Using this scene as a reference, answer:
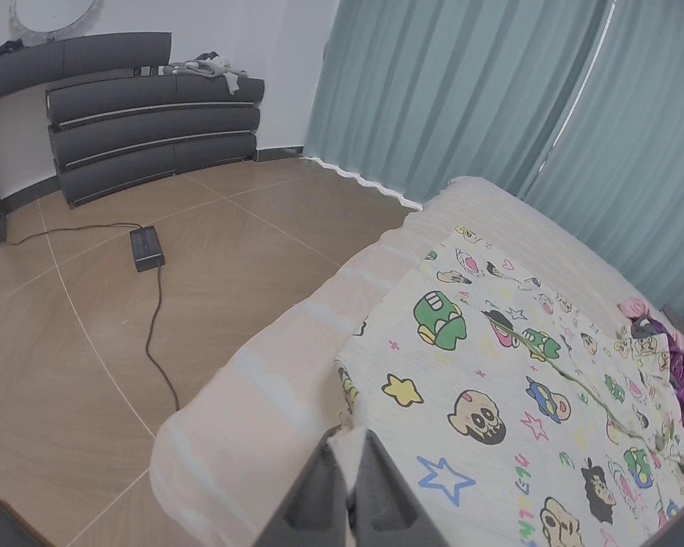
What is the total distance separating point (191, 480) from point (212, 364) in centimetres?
49.7

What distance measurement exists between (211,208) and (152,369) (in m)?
0.814

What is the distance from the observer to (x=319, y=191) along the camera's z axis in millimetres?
1552

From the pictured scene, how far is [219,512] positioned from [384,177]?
1963 mm

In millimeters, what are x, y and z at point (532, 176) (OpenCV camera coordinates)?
(1101, -595, 1233)

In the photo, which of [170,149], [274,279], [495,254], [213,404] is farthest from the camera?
[170,149]

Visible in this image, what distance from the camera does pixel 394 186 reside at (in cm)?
182.2

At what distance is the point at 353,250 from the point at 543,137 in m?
1.293

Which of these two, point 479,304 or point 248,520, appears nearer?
point 248,520

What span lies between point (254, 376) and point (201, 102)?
5.135 ft

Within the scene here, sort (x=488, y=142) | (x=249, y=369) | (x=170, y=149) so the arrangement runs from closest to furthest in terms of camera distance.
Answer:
(x=249, y=369)
(x=170, y=149)
(x=488, y=142)

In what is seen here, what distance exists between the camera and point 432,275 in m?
0.278

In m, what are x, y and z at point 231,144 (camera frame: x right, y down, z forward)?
(-0.694, -0.826, 1.467)

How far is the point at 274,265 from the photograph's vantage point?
0.901 m

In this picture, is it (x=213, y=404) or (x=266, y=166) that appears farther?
(x=266, y=166)

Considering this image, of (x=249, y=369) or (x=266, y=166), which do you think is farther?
(x=266, y=166)

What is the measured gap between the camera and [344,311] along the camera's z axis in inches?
8.53

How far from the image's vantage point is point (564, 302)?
0.333 metres

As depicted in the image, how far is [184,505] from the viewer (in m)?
0.130

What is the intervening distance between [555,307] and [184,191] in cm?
148.3

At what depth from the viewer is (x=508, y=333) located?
0.215 metres

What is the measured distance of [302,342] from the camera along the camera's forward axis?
0.181 m

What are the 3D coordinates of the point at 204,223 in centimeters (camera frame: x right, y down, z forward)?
(-57.3, -21.8, 99.4)
